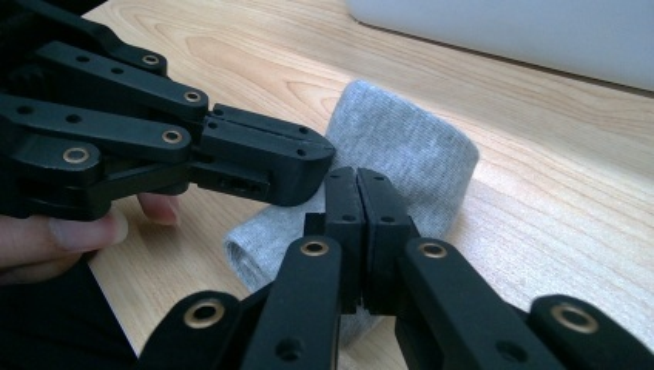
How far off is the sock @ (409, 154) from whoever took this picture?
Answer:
The sock @ (409, 154) sits about 9.5 centimeters away.
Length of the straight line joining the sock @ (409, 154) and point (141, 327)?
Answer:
It comes to 12.2 centimeters.
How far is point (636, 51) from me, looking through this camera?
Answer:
12.7 centimeters.
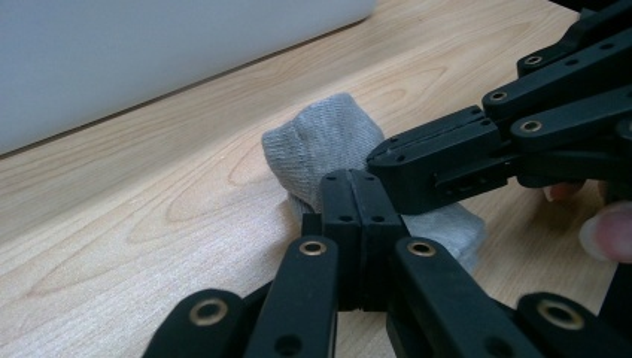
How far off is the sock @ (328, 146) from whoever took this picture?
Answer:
The sock @ (328, 146) sits about 9.8 centimeters away.
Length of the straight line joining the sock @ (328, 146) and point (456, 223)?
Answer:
It comes to 4.5 centimeters.
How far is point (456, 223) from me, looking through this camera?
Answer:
9.7 centimeters.
